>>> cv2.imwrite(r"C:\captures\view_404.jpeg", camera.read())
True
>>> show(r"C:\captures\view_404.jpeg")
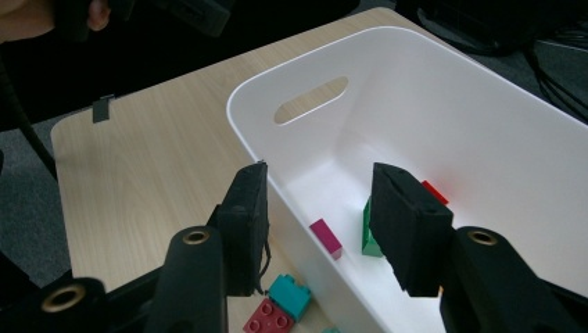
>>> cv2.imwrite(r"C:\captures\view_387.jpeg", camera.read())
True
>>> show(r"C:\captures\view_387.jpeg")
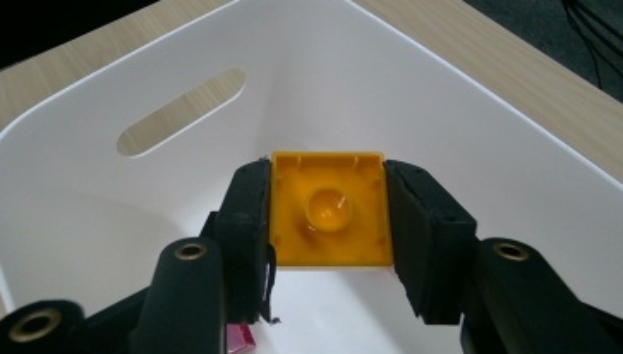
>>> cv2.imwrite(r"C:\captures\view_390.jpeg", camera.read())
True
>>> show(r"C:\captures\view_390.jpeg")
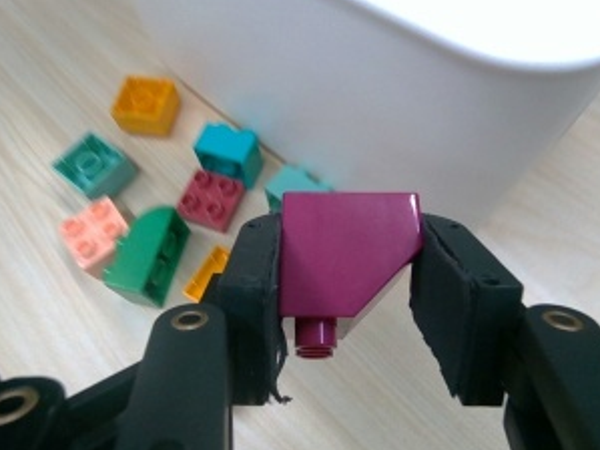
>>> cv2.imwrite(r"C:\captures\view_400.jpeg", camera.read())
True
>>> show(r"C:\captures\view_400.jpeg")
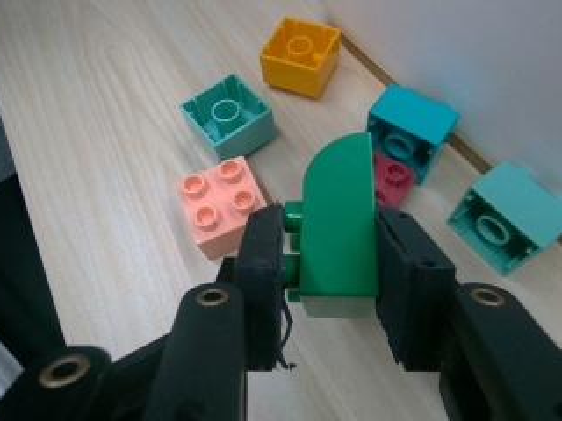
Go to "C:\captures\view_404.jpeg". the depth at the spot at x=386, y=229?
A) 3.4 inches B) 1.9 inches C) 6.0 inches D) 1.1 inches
A
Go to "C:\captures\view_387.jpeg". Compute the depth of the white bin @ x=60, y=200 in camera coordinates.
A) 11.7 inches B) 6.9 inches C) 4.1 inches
B
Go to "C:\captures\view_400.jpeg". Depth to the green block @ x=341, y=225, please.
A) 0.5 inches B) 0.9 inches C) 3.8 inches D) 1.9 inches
C
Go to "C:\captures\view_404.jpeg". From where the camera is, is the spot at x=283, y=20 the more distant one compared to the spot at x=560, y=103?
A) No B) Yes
A
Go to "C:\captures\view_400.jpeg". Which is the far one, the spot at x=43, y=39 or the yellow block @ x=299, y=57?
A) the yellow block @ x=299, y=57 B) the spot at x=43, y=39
B
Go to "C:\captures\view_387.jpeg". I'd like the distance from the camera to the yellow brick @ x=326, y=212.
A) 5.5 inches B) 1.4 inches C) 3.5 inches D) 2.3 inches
C
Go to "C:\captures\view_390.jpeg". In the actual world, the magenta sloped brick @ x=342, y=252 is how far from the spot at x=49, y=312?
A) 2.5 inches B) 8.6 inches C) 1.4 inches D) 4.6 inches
B
